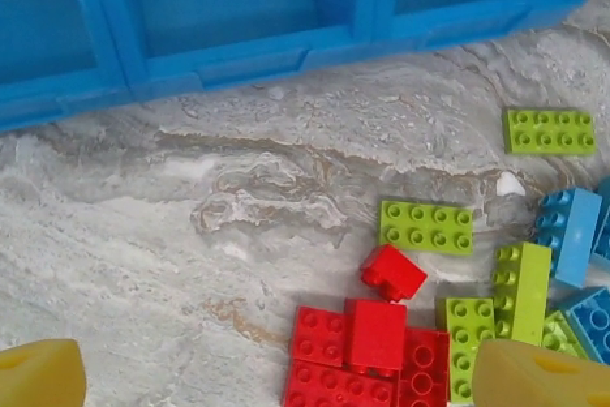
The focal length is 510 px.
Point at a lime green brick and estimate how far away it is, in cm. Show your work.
Pixel: (465, 318)
Endpoints: (464, 299), (469, 402)
Apparent size = sqrt((469 - 464)^2 + (402 - 299)^2) = 103 px
Real size: about 6.2 cm
Distance from the camera = focal length * real size / apparent size = 510 * 6.2 / 103 = 30.7 cm
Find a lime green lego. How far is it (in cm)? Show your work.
Pixel: (535, 132)
Endpoints: (549, 154), (550, 111)
Apparent size = sqrt((550 - 549)^2 + (154 - 111)^2) = 43 px
Real size: about 3.1 cm
Distance from the camera = focal length * real size / apparent size = 510 * 3.1 / 43 = 36.8 cm
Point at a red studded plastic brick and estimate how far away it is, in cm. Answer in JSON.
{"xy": [321, 393], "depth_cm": 30.7}
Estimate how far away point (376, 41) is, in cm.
32.3
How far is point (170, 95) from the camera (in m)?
0.331
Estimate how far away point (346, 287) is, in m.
0.341
